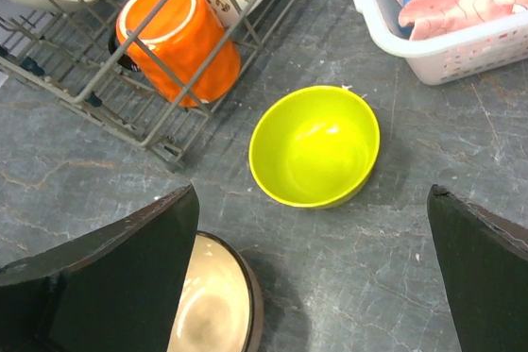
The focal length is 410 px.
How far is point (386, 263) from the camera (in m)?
0.332
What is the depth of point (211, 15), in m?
0.356
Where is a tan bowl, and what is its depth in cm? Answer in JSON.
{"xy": [216, 331], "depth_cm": 33.5}
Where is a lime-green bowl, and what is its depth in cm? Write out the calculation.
Position in the image: (314, 149)
Opposite edges: (314, 86), (314, 208)
Size in pixels = 208 - 86 = 122 px
Real size ≈ 10.9 cm
Depth = focal length × real size / size in pixels = 410 × 10.9 / 122 = 36.6 cm
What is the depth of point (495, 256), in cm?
9.4
